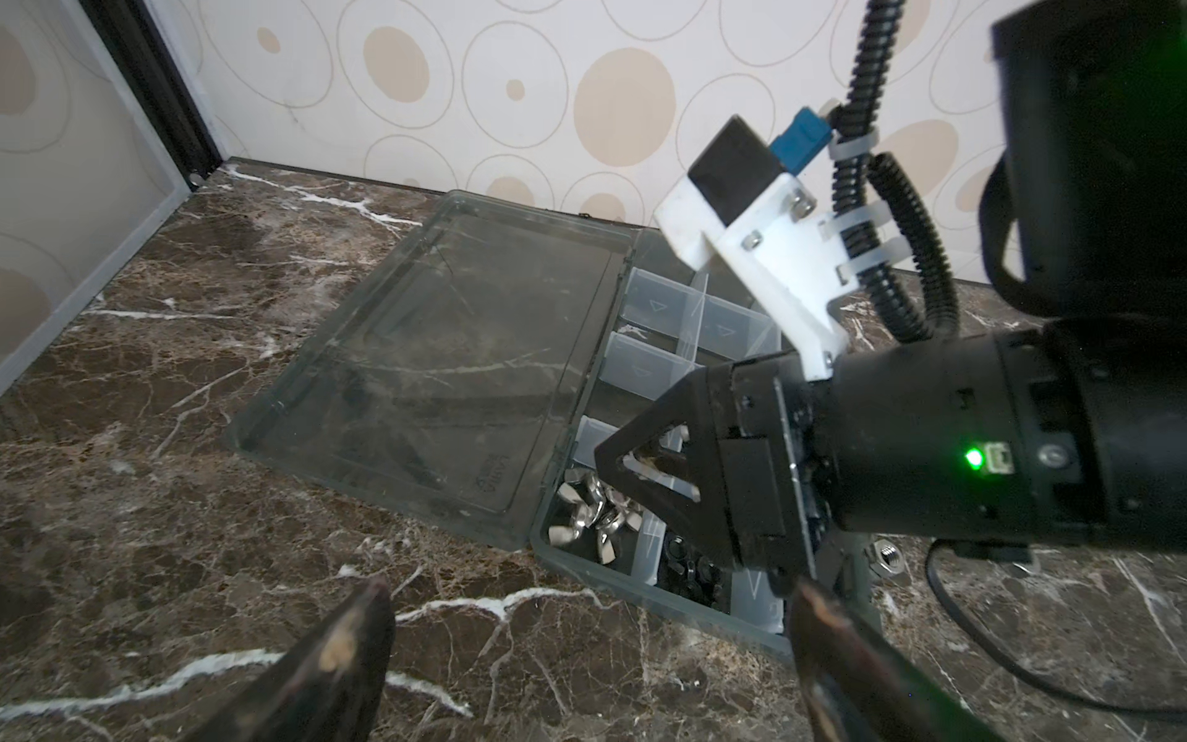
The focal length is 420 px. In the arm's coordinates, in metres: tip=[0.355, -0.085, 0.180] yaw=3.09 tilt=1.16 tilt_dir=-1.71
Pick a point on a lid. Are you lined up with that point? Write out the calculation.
Lid: at (418, 408)
Spot straight below the gripper: (527, 677)
Error right in the image ≈ -0.093 m
Error up in the image ≈ 0.150 m
Image right, in the arm's axes = (cos(yaw), sin(yaw)) = (cos(3.09), sin(3.09)) = (-0.999, 0.052)
Image up, in the arm's axes = (-sin(yaw), cos(yaw)) = (-0.052, -0.999)
Move = error right × image right + error up × image up = -0.093 × (-0.999, 0.052) + 0.150 × (-0.052, -0.999) = (0.085, -0.155) m
New position = tip + move = (0.355, -0.085) + (0.085, -0.155) = (0.440, -0.240) m
Length of the move = √(0.085² + (-0.155)²) = 0.177 m
Lined up (within 0.02 m)? 0.177 ≥ 0.02, so no
